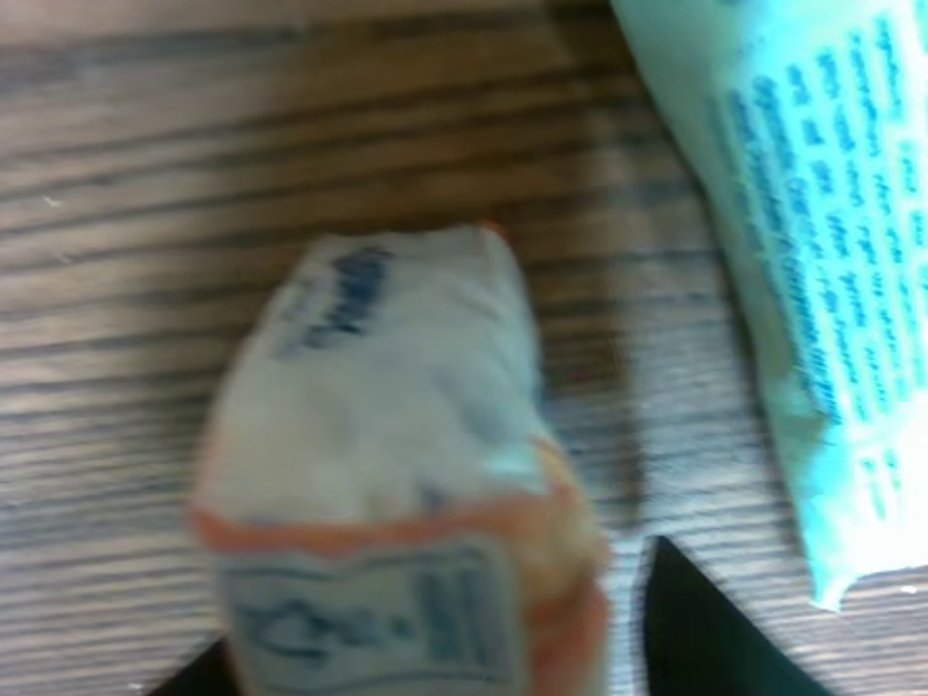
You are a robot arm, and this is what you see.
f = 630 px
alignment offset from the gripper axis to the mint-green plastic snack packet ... 0.036m right; 0.066m up
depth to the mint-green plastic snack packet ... 0.055m
